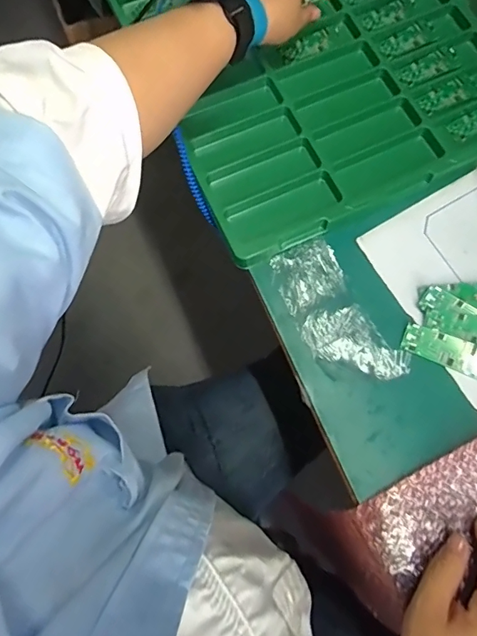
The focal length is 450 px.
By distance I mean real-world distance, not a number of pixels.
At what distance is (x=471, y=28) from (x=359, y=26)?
0.124 metres

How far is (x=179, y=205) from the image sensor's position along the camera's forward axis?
3.038 feet

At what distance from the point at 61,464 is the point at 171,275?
81.5 cm

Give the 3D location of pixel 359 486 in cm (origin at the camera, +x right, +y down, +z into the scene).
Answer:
(10.0, 13.5, 38.8)

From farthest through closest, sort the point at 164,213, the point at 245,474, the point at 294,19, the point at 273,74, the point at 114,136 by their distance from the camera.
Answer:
the point at 164,213 > the point at 245,474 > the point at 273,74 > the point at 294,19 > the point at 114,136

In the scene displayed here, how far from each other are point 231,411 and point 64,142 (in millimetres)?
387

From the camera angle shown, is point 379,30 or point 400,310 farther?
point 379,30

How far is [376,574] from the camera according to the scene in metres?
0.383

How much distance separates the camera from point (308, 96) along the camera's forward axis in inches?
17.78

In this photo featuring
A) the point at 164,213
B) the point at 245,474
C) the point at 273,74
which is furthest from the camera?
the point at 164,213

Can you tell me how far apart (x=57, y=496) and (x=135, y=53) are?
287mm

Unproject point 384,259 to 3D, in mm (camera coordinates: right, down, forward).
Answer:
(140, -58, 426)

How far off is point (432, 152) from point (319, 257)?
159mm

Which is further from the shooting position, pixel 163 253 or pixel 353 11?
pixel 163 253

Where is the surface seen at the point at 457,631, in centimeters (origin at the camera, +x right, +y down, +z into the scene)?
(14.5, 20.4, 32.2)

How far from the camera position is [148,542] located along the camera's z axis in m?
0.230

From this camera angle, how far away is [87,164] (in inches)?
10.84

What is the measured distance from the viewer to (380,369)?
0.405 metres

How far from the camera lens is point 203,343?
40.42 inches

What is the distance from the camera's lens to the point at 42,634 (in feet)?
0.562

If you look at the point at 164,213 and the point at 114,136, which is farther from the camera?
the point at 164,213

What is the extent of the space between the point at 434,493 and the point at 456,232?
23.5cm

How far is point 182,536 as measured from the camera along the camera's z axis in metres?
0.250
